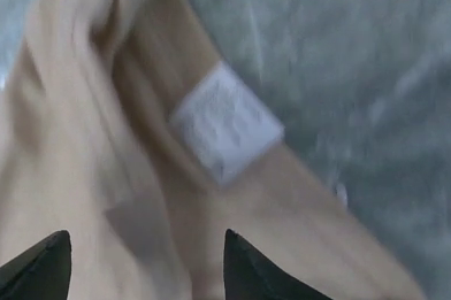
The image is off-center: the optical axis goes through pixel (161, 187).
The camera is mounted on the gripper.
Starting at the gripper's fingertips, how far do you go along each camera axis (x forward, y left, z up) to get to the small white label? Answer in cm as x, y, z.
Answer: (1.1, -2.7, 4.2)
